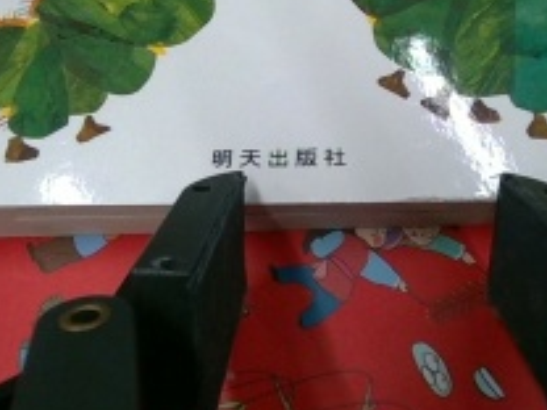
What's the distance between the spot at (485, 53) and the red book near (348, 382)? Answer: 2.5 in
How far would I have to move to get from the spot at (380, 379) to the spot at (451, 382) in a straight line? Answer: 0.5 in
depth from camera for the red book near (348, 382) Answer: 4.1 in
